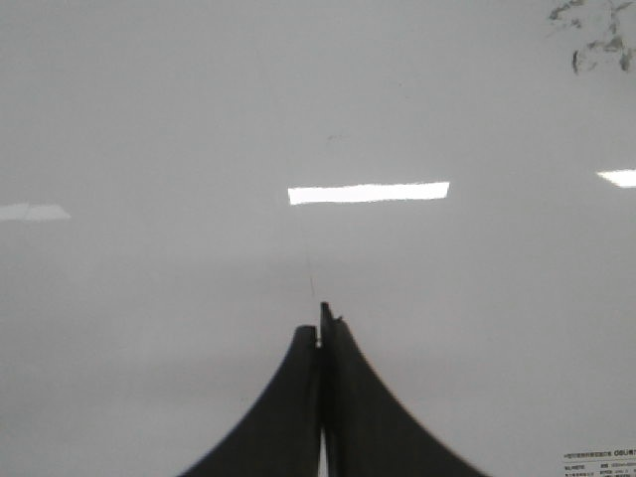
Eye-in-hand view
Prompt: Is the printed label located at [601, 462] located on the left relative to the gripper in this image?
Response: no

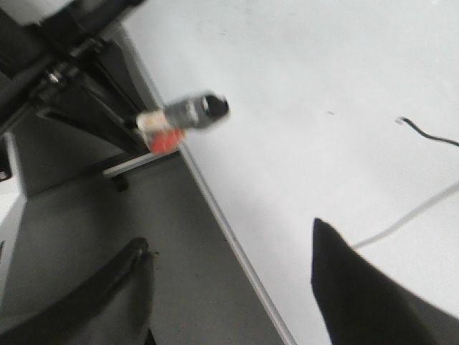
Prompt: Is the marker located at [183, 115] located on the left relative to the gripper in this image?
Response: yes

